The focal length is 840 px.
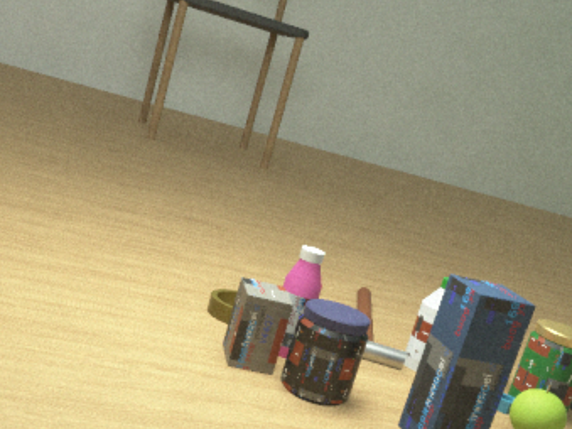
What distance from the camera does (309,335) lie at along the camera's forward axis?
92.6cm

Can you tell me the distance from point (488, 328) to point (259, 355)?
27.2 cm

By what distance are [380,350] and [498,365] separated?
27.2cm

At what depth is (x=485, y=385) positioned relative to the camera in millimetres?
879

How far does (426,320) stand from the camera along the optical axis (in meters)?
1.148

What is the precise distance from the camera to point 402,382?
109.3 cm

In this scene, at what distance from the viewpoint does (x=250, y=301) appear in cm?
96.1

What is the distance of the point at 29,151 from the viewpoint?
1.926 metres

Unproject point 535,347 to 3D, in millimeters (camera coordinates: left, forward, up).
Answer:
(-333, 1100, -177)

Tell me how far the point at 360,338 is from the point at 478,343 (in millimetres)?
136

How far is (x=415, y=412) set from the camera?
91.1cm

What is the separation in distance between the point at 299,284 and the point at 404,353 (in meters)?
0.200

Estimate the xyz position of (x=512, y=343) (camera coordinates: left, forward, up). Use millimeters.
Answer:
(-240, 875, -137)

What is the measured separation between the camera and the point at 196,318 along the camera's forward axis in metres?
1.113

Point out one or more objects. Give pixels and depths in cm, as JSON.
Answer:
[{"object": "jar", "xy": [552, 360], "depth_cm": 108.2}, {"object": "box", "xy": [257, 326], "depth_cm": 96.9}]
